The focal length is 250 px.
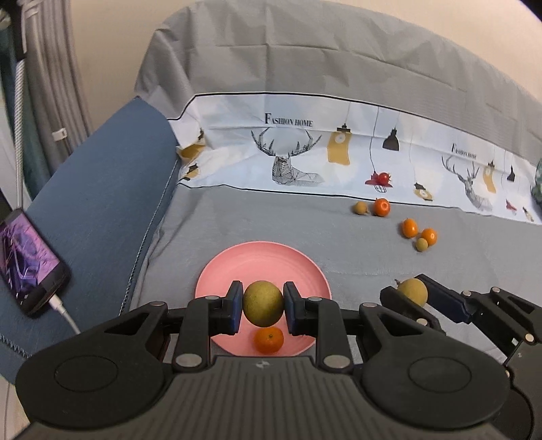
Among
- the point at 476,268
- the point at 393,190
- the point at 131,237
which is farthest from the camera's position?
the point at 393,190

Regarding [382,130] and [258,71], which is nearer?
[258,71]

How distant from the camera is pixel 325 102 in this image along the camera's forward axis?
0.565 metres

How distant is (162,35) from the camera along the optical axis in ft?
1.459

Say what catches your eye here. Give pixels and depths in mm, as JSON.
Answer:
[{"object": "small orange", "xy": [269, 340], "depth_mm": 302}, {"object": "smooth yellow-green fruit", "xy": [263, 304], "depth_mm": 125}, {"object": "pink plate", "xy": [216, 271], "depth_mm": 387}]

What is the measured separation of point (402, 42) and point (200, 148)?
0.634 m

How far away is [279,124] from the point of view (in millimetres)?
614

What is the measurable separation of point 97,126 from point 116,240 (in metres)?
0.804

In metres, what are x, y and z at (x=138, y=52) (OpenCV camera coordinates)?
(-0.426, -0.583, 0.616)

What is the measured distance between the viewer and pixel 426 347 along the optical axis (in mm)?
58

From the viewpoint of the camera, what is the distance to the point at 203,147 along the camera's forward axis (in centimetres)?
61.1

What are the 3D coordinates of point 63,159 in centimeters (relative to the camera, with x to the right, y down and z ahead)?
(-64.8, -21.4, 59.4)

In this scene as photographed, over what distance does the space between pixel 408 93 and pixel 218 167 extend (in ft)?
1.867

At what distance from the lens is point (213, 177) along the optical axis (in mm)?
573

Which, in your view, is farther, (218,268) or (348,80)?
(348,80)

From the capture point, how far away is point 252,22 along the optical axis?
0.459 metres

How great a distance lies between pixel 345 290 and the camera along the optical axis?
1.295 ft

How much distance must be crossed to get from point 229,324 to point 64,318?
220 millimetres
